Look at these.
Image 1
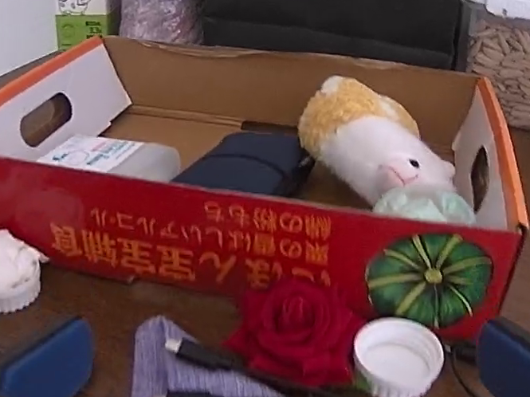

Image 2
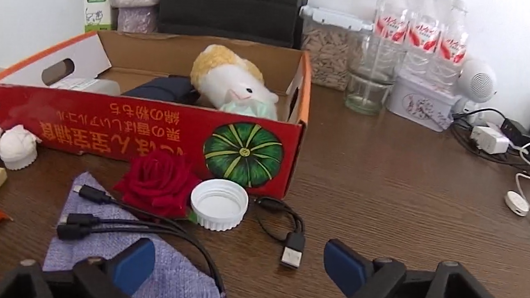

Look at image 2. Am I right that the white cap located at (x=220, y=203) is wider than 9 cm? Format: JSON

{"answer": false}

